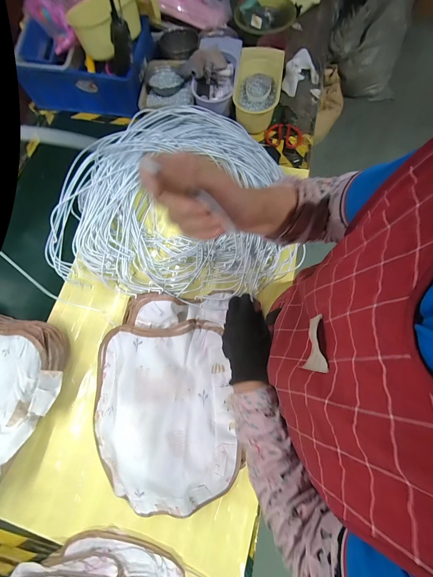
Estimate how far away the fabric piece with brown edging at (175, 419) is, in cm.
54.0
